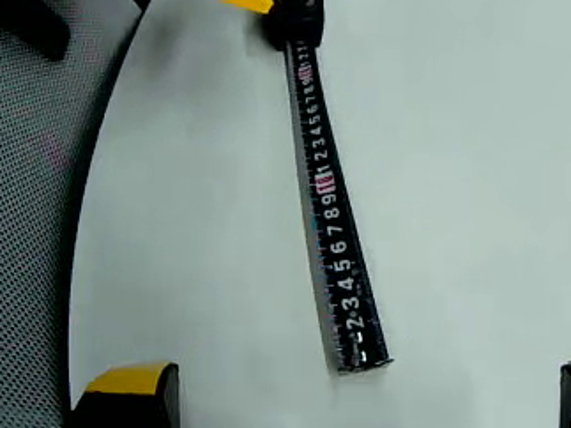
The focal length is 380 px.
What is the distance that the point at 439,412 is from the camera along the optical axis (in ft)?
0.494

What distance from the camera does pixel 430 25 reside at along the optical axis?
11.42 inches

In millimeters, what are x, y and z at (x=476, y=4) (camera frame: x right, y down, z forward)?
(188, -218, 306)

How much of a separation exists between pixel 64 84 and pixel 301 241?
24.8cm

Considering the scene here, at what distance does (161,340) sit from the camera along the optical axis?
187 mm

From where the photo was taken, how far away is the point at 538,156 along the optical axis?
0.689ft

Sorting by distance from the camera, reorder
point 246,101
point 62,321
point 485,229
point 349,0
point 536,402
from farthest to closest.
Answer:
point 349,0, point 246,101, point 62,321, point 485,229, point 536,402

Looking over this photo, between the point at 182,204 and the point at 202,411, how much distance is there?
0.120 m

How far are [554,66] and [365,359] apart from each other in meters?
0.300

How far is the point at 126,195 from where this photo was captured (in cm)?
23.6

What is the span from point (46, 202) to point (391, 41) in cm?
30.1

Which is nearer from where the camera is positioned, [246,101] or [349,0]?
[246,101]

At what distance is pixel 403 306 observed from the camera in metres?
0.179

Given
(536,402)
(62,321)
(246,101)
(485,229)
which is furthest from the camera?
(246,101)

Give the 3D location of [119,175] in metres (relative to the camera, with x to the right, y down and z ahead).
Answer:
(-0.118, -0.025, 0.245)

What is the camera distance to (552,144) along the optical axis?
21.3cm

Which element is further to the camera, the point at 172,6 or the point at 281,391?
the point at 172,6

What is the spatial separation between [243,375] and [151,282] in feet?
0.244

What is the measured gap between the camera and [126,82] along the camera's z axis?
0.297 m

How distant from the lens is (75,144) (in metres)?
0.276

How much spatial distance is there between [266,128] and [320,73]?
0.065m

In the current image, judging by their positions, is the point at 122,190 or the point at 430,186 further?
the point at 122,190

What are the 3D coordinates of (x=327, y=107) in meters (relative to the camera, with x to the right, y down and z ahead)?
(0.028, -0.073, 0.250)
